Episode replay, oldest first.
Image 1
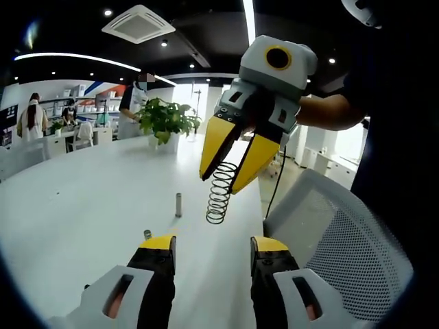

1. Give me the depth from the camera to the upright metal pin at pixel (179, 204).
301 millimetres
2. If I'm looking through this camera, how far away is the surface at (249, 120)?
118 millimetres
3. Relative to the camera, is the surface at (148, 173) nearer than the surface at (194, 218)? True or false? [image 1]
false
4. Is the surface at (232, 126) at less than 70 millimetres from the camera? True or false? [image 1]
false
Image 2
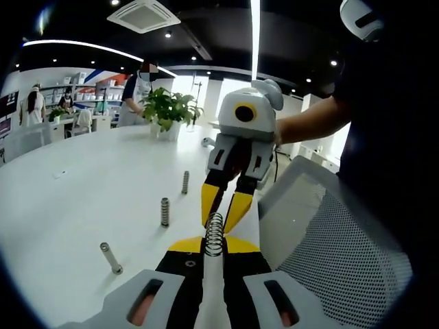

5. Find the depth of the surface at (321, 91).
3566 millimetres
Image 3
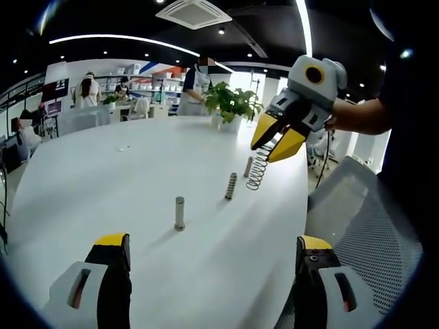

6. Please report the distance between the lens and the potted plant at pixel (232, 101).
821 millimetres
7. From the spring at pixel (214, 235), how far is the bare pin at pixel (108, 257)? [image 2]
133 millimetres
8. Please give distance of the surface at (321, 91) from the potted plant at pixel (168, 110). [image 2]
5416 millimetres
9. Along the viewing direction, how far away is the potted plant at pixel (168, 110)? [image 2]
754 millimetres
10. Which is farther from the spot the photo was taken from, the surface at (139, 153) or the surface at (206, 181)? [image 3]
the surface at (139, 153)
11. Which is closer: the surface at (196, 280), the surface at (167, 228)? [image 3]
the surface at (196, 280)
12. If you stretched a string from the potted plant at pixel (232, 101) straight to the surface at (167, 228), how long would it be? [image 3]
820 millimetres
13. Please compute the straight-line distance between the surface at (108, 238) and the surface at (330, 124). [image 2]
523 millimetres
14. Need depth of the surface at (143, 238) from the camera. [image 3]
173 millimetres
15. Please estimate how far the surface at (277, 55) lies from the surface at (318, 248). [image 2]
4372 millimetres
